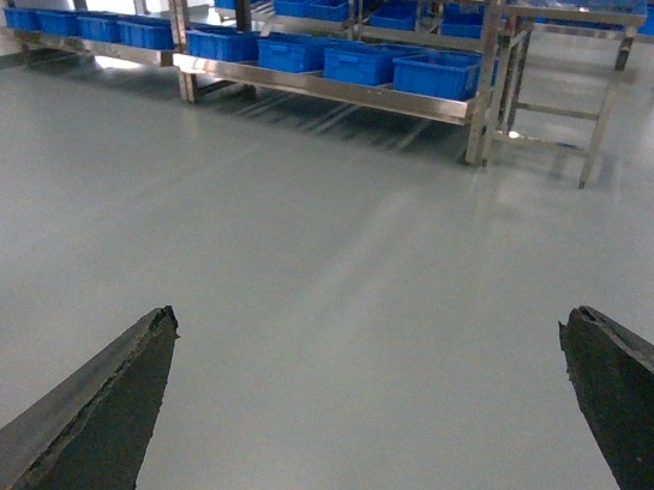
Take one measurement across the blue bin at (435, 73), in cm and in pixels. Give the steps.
True span: about 39.9 cm
Edge pixels: (395, 70), (478, 78)
Span in the image = sqrt((478 - 395)^2 + (78 - 70)^2) = 83 px
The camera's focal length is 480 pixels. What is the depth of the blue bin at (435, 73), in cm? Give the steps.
Depth = focal length * true span / span in the image = 480 * 39.9 / 83 = 230.7 cm
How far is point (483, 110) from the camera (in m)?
2.28
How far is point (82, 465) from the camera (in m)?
0.07
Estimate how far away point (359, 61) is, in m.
2.42
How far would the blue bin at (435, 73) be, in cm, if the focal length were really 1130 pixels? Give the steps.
Depth = focal length * true span / span in the image = 1130 * 39.9 / 83 = 543.2 cm
